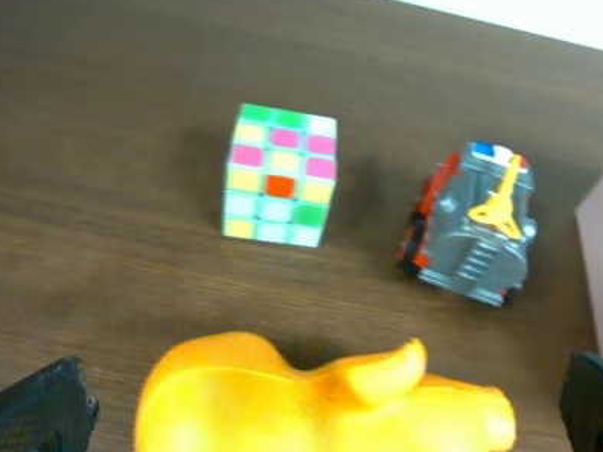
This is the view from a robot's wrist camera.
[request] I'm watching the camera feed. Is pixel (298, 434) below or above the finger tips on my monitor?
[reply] below
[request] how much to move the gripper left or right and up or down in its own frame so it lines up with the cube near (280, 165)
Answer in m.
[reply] left 0.026 m, down 0.021 m
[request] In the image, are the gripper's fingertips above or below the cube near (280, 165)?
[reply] below
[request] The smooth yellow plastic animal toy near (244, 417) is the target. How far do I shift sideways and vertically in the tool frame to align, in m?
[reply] left 0.027 m, down 0.056 m
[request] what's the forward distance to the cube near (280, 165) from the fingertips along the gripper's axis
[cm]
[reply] 16.7 cm
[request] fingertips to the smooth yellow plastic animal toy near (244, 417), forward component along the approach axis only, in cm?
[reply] 4.0 cm
